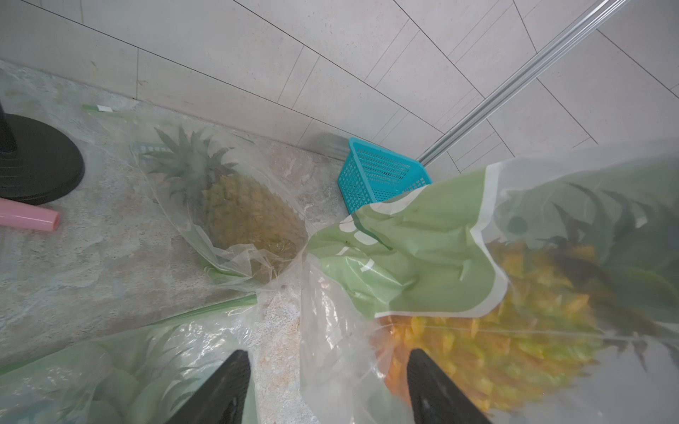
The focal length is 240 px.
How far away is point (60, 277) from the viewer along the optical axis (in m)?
0.242

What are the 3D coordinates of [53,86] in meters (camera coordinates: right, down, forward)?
(-0.379, -0.175, 0.325)

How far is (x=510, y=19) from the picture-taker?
48.9 centimetres

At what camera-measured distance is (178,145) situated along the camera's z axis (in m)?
0.327

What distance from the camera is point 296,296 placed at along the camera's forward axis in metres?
0.388

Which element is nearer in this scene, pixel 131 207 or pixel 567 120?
pixel 131 207

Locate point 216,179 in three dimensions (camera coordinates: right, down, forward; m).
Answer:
(-0.148, -0.052, 0.311)

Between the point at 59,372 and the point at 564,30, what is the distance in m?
1.008

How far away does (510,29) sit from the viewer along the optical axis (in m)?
0.507

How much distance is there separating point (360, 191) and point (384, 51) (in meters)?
0.269

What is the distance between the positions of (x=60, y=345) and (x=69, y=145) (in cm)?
21.7

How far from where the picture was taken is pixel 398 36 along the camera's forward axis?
0.462 metres

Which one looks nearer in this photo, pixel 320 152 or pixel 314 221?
pixel 314 221

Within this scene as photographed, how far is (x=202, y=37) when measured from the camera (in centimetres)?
37.3

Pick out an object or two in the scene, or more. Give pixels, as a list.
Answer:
- zip-top bag (404, 257)
- yellow pineapple (495, 348)

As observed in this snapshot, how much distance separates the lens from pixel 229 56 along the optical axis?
0.404 m

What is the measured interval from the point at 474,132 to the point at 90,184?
2.879 feet

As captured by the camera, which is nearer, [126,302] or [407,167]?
[126,302]
